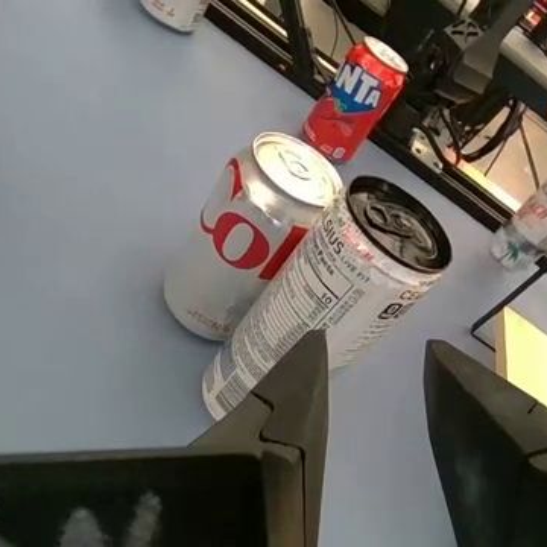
Q: Suppose the robot picks up the silver can at (245, 228), then the black-topped white can at (333, 289). Which way does its hand move between the picks, right or left?
A: Right
Q: If the black-topped white can at (333, 289) and the silver can at (245, 228) swapped places, on which side of the silver can at (245, 228) would the black-topped white can at (333, 289) then be in the image, left or right?
A: Left
